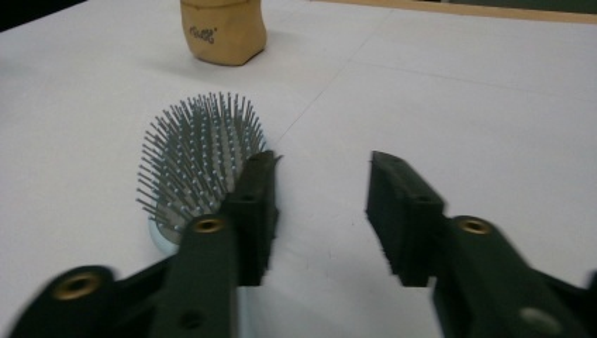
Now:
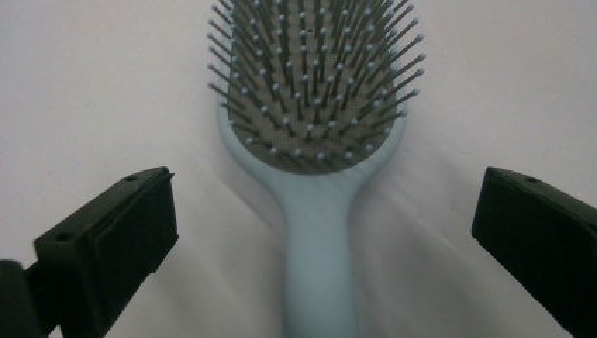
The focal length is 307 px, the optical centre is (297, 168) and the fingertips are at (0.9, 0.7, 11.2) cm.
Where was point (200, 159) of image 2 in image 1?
[140, 263]
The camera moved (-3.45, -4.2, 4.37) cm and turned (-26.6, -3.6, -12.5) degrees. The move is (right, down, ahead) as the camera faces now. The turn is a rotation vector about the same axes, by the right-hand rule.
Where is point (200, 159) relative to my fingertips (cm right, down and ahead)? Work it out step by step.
Same point in image 1: (140, 263)
Lens distortion: small
Corrected for the turn = (140, 263) rotated by (26.6, 3.6, 12.5) degrees = (164, 85)
Parallax in y = 85 − 159 = -74 px
Pixels from centre = 85 − 168 = -83 px
Depth = (focal length × move down − pixels from centre × move ahead) / parallax = (307 × (-4.2) − (-83) × 4.37) / (-74) = (-1289.4 − (-362.71)) / (-74) = -926.69 / (-74) = 12.5 cm
Right of the camera = (x − centre x) × depth / focal length = (200 − 297) × 12.5 / 307 = -3.9 cm
Down from the camera = (y − centre y) × depth / focal length = (159 − 168) × 12.5 / 307 = -0.4 cm
Offset = (right, down, depth) − fingertips = (-3.9, -0.4, 12.5) − (0.9, 0.7, 11.2) = (-4.8, -1.1, 1.3) cm
Between the fingers? no
